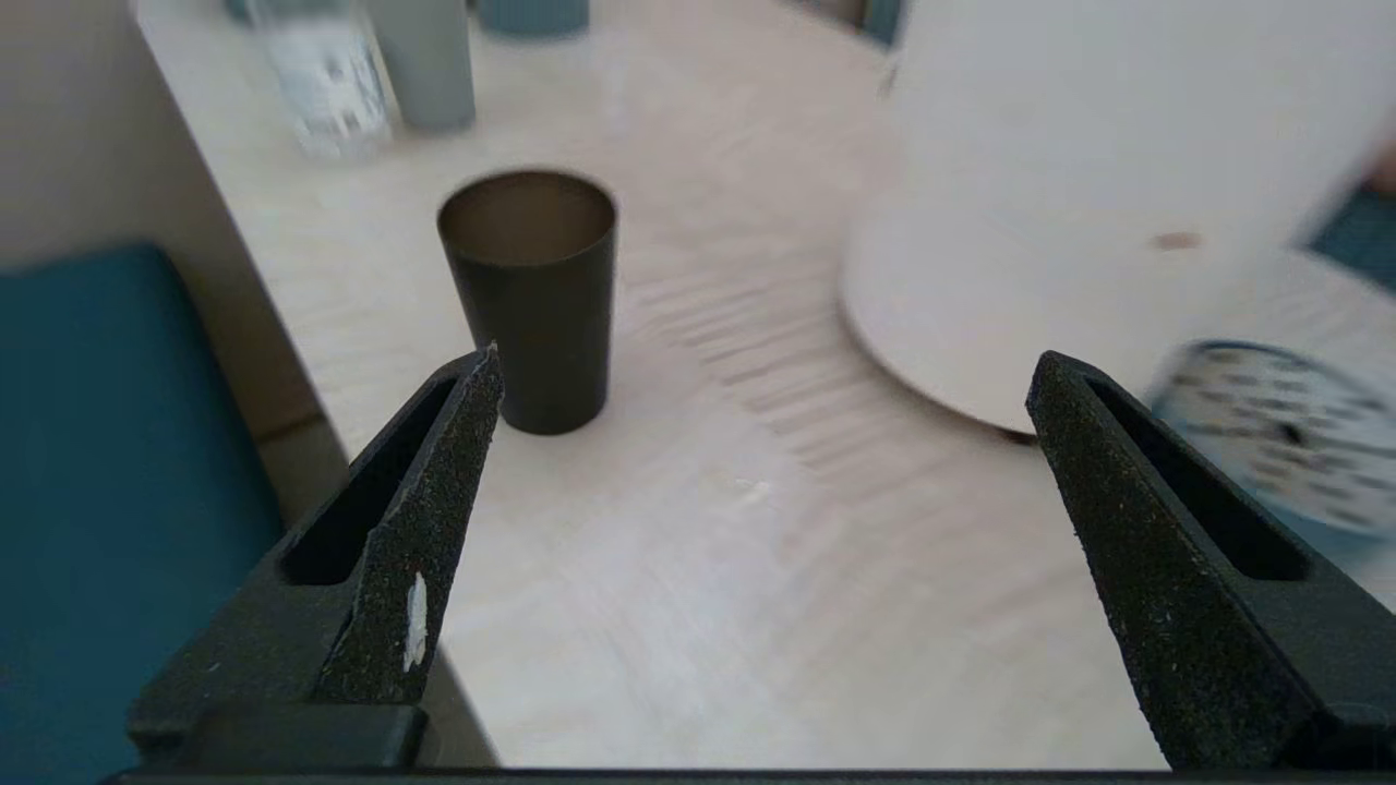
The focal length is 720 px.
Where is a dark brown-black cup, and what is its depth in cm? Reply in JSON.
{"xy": [531, 291], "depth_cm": 29.8}
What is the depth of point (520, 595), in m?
0.306
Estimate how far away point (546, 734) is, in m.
0.267
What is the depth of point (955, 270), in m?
0.335
